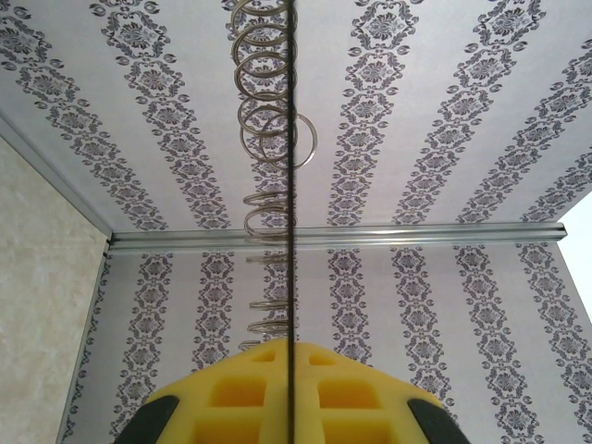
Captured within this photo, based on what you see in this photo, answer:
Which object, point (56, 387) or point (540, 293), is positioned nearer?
point (56, 387)

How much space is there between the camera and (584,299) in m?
0.724

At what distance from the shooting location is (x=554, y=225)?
779 mm

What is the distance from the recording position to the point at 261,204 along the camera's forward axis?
683 mm

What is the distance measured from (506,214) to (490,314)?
0.683ft

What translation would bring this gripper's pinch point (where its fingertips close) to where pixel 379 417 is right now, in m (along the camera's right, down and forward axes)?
(0.014, -0.003, -0.034)

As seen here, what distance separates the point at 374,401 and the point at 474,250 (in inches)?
31.76

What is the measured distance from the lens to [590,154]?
0.591 m

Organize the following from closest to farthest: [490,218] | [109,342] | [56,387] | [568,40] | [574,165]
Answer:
[568,40] < [56,387] < [574,165] < [109,342] < [490,218]

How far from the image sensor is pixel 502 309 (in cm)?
71.6

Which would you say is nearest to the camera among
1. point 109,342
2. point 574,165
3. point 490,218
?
point 574,165

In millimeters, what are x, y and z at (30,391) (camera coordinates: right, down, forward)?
(-357, 230, 497)

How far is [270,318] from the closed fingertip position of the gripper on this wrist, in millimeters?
649

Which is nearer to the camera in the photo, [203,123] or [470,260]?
[203,123]

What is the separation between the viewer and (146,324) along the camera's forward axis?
721 millimetres

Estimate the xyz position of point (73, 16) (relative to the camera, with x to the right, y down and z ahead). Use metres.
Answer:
(-0.224, -0.217, 0.373)

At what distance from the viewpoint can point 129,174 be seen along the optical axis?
2.005 feet

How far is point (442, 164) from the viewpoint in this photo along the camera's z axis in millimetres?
604

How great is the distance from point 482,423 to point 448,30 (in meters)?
0.623

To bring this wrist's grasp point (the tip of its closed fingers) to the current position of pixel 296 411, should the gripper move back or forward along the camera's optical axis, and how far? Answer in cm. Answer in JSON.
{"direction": "back", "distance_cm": 3.2}

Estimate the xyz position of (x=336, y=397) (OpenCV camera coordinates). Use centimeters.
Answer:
(0.9, 3.5, 7.4)

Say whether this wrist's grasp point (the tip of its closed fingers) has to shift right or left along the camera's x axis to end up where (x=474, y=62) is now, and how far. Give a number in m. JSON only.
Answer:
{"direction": "right", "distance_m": 0.221}

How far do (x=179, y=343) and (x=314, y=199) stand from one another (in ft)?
1.249

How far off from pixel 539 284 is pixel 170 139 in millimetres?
760

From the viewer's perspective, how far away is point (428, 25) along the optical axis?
393 mm

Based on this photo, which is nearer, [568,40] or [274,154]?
[568,40]

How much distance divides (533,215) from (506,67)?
43.3 cm
